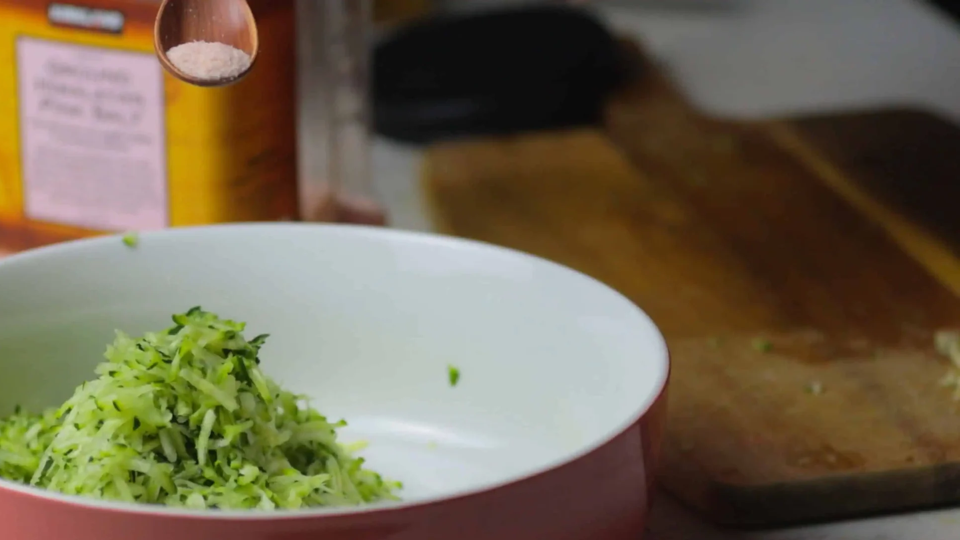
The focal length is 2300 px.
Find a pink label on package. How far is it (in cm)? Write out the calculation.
Location: (93, 137)
Endpoints: (63, 42), (118, 228)
Span in the image = sqrt((118 - 63)^2 + (228 - 42)^2) = 194 px
Actual span ≈ 7.5 cm
Depth = focal length * actual span / span in the image = 2300 * 7.5 / 194 = 88.9 cm
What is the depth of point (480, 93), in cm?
113.8
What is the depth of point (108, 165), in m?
0.885
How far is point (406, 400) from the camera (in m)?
0.783
